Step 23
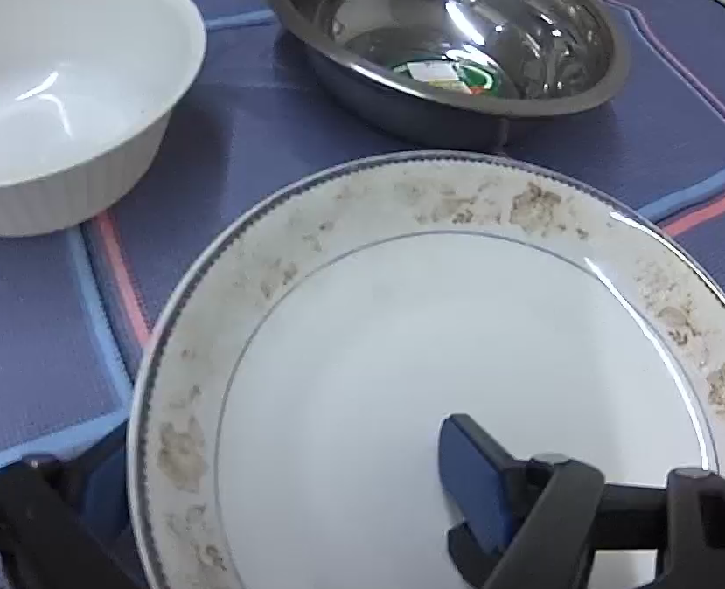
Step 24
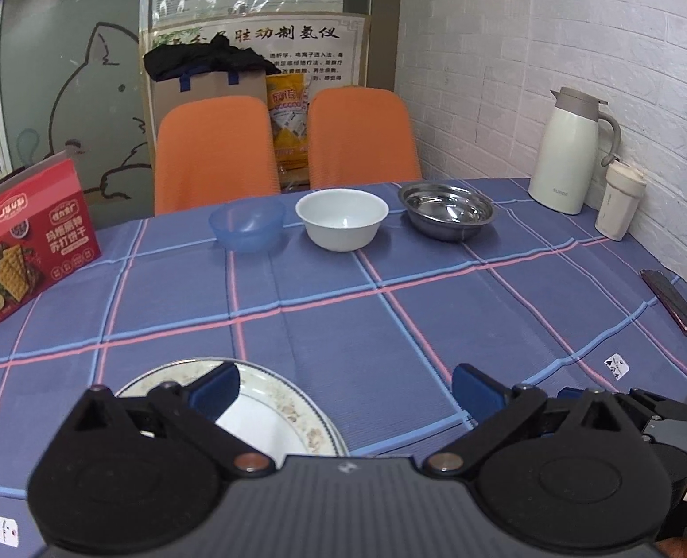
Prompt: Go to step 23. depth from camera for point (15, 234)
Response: 174 millimetres

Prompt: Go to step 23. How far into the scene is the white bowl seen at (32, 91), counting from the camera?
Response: 208 millimetres

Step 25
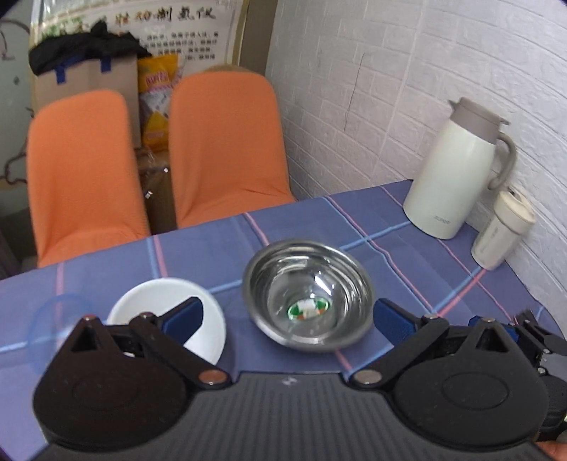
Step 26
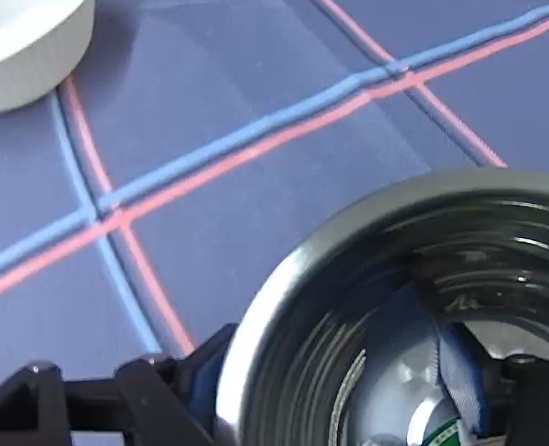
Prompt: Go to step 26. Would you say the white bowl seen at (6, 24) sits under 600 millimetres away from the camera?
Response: yes

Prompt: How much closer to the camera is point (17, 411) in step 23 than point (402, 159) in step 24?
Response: 872 millimetres

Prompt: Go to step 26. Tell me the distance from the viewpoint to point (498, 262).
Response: 142 millimetres

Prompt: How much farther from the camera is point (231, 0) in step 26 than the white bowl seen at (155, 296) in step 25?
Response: 47 millimetres

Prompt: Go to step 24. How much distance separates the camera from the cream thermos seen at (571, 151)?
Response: 491 millimetres

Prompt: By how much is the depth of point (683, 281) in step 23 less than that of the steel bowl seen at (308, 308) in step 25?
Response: 105 millimetres

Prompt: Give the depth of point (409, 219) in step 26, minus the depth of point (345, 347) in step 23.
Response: -44 millimetres

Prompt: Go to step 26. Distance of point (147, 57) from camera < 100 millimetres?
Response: no

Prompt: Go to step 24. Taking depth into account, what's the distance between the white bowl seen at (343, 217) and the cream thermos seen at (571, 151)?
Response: 471 millimetres

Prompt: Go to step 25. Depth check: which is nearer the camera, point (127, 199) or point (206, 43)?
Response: point (127, 199)

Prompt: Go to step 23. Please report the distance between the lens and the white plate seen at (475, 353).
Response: 184 millimetres

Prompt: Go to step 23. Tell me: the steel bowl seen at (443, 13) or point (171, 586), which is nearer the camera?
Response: point (171, 586)

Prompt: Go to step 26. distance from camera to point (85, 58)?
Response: 263 millimetres

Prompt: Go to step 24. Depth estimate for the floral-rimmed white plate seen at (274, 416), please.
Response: 208 millimetres

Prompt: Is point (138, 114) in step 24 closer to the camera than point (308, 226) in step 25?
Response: no

